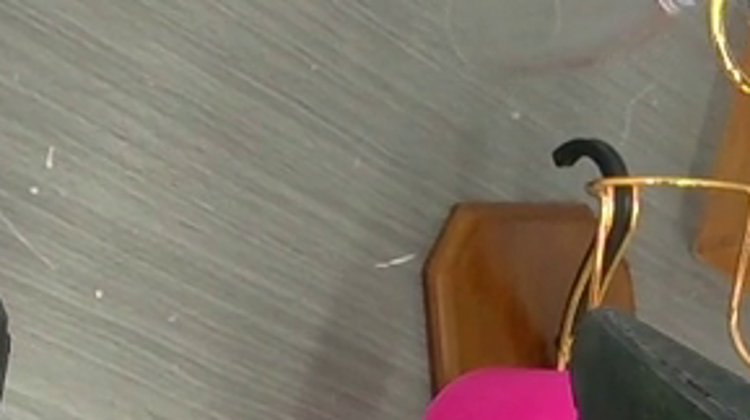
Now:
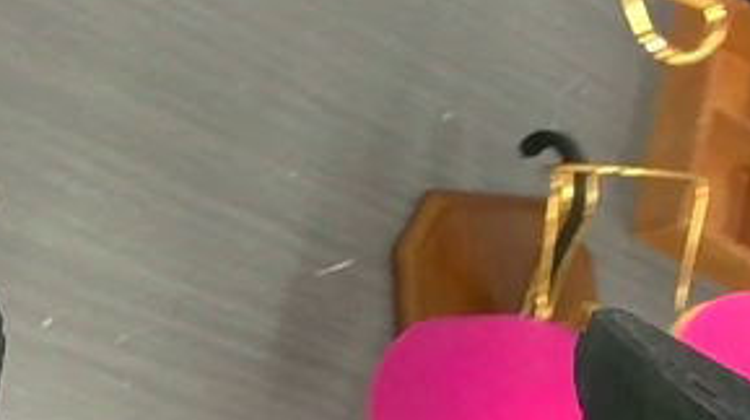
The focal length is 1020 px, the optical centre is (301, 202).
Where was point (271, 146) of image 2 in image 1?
[335, 131]
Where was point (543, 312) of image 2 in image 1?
hidden
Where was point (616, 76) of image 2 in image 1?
[686, 88]
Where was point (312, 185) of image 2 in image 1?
[375, 175]
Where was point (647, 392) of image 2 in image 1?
on the gripper
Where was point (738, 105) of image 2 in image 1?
out of view
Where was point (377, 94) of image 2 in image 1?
[446, 87]
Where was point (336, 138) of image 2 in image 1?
[401, 129]
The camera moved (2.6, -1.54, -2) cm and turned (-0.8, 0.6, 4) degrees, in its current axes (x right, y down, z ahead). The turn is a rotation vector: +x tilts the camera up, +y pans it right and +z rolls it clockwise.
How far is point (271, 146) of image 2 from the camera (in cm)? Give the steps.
Same point in image 1: (335, 131)
Lens distortion: small
With the camera's turn undone = (335, 131) rotated by (0.8, -0.6, -4) degrees = (319, 115)
Shift in x = 319 − 271 = 48 px
Pixels from centre = 319 − 301 = 18 px
Depth = (focal length × move right − pixels from centre × move ahead) ÷ shift = (1020 × 2.6 − 18 × (-2)) ÷ 48 = (2652 − (-36)) ÷ 48 = 2688 ÷ 48 = 56.0 cm
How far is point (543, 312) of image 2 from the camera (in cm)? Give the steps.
Same point in image 1: hidden, so can't triangulate
Depth ≈ 55.7 cm
